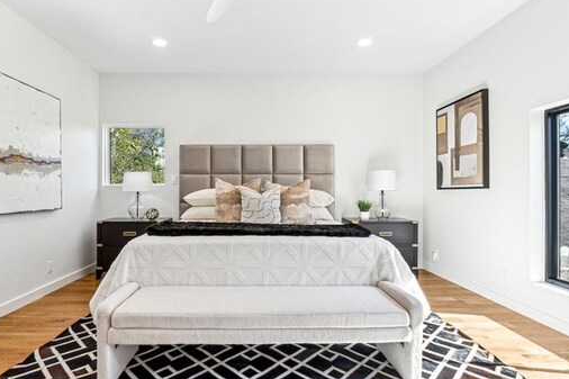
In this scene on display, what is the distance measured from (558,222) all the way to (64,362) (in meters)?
3.79

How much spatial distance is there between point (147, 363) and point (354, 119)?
376cm

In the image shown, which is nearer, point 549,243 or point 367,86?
point 549,243

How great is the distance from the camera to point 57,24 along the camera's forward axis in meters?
3.03

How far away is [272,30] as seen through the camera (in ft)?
10.7

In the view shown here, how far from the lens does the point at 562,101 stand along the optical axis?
265 centimetres

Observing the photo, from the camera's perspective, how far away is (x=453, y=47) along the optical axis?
384 cm

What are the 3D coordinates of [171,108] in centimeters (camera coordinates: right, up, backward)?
(-154, 109, -441)

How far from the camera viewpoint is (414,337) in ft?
5.96

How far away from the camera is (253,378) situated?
1.85 meters

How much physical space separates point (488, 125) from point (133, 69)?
163 inches

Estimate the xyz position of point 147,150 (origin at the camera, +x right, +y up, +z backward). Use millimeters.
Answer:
(-1889, 539, -4444)

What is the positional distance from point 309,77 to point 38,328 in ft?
13.2

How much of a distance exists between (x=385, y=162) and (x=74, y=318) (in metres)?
3.95

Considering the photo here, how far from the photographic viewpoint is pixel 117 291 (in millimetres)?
1918

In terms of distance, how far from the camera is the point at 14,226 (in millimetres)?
2778

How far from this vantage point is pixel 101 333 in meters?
1.64

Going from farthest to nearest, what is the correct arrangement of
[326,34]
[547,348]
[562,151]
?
[326,34] → [562,151] → [547,348]

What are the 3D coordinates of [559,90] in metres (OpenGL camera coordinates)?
(2.06, 0.74, -2.68)

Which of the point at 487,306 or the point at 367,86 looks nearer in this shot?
the point at 487,306

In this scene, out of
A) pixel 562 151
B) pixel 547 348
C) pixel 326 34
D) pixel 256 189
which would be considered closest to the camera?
pixel 547 348

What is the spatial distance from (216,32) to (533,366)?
3.60m

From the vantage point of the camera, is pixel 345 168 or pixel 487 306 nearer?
pixel 487 306
